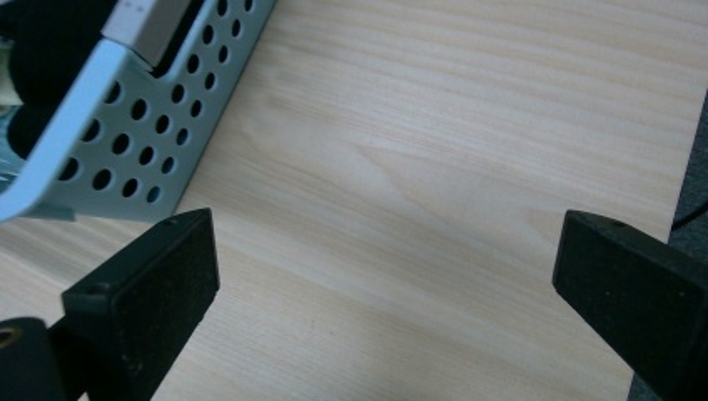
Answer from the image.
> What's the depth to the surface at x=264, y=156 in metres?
Around 0.189 m.
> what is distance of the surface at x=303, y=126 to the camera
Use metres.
The surface at x=303, y=126 sits about 0.189 m away.
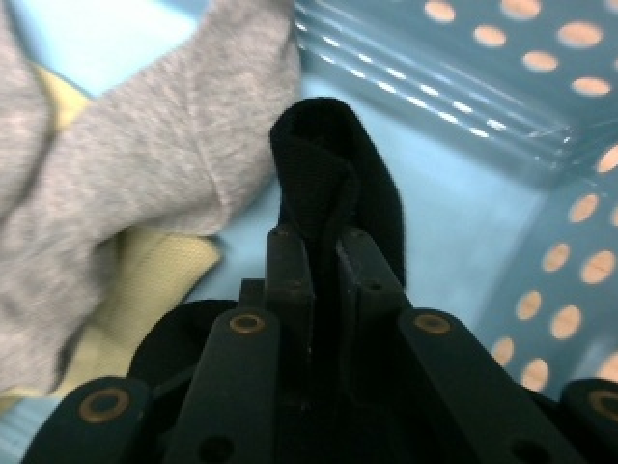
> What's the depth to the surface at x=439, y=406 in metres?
Around 0.057 m.
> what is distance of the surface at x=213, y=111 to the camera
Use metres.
The surface at x=213, y=111 sits about 0.121 m away.
